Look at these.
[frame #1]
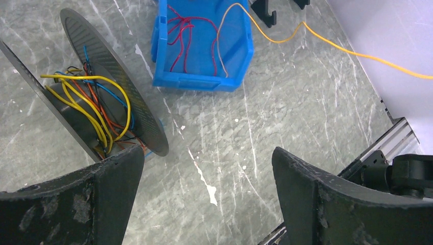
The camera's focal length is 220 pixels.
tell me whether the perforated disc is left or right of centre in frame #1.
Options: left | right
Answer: left
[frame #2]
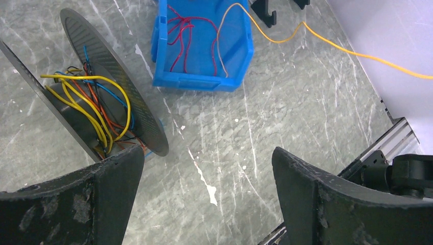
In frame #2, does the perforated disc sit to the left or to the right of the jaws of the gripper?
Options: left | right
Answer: left
